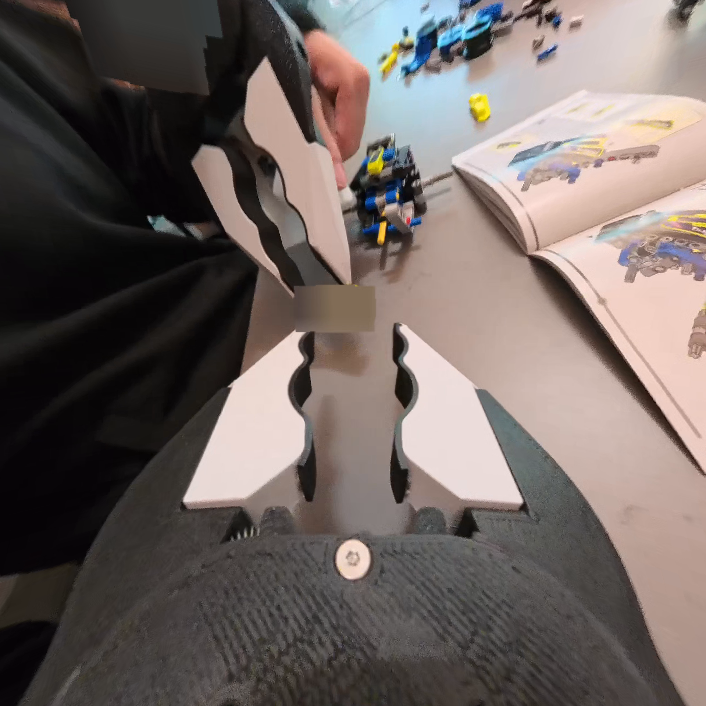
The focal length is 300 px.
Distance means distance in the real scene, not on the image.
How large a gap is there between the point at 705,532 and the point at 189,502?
15.9 cm

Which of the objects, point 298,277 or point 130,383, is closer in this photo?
point 298,277

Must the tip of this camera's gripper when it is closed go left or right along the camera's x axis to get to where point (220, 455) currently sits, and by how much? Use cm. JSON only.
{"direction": "left", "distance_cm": 3.2}

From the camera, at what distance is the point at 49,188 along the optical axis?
0.688 feet

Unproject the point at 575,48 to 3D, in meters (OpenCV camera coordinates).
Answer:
(0.196, -0.268, 0.261)

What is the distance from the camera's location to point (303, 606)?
0.146 feet

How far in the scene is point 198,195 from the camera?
6.76 inches

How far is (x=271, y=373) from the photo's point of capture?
0.098 meters

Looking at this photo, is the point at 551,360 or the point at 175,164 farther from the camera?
the point at 175,164

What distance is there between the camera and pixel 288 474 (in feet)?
0.222

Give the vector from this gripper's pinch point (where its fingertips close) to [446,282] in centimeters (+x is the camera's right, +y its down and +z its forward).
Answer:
(6.2, -3.2, 4.3)

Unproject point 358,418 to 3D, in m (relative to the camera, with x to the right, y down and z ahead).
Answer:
(0.003, 0.039, 0.175)

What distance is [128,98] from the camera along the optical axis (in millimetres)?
276

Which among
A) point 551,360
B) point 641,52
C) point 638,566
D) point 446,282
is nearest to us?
point 638,566

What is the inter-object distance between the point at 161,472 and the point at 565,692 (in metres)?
0.078

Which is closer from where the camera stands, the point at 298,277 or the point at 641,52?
the point at 298,277

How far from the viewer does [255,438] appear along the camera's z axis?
76 millimetres

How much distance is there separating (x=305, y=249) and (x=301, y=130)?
15.4cm

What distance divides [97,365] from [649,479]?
32.6 cm

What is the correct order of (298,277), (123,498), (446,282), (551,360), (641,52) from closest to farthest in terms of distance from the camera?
(123,498) < (551,360) < (298,277) < (446,282) < (641,52)

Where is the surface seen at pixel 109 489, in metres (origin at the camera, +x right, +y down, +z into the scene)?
(-0.196, 0.110, 0.238)

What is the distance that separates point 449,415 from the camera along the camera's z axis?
0.083m

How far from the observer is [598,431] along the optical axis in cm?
12.4

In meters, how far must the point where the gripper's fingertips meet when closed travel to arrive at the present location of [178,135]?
0.143

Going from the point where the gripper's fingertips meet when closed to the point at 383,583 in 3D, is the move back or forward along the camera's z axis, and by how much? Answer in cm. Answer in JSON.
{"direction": "back", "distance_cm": 10.6}

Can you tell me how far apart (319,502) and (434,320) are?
0.125m

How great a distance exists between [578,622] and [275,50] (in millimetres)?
200
